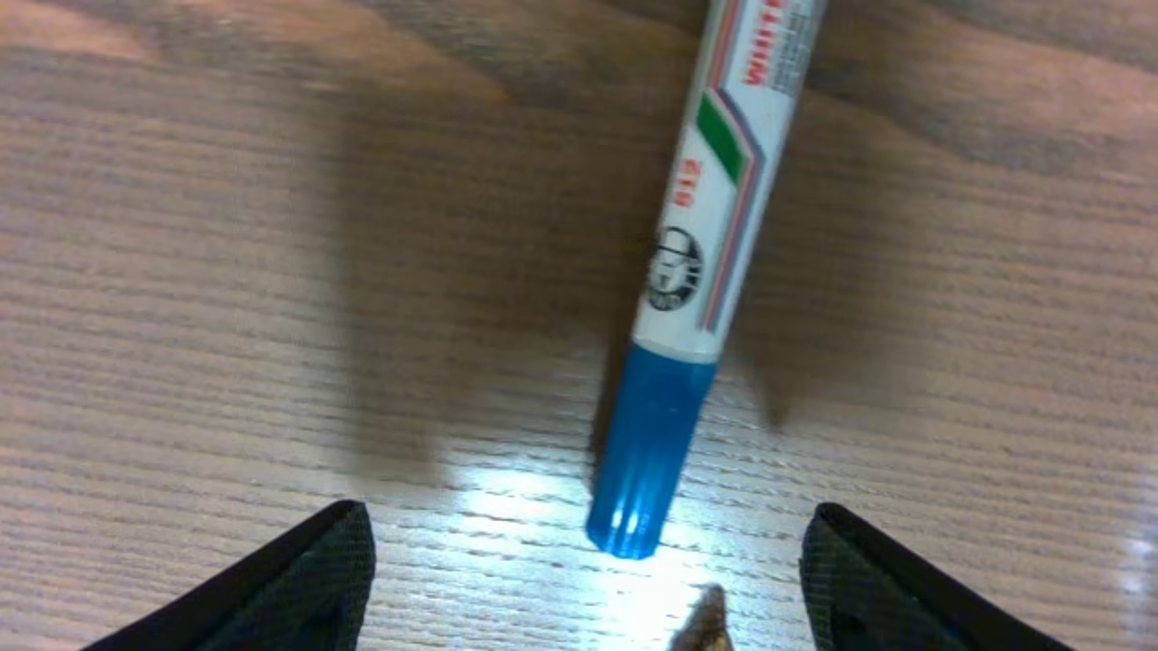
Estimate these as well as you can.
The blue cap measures 13 millimeters across.
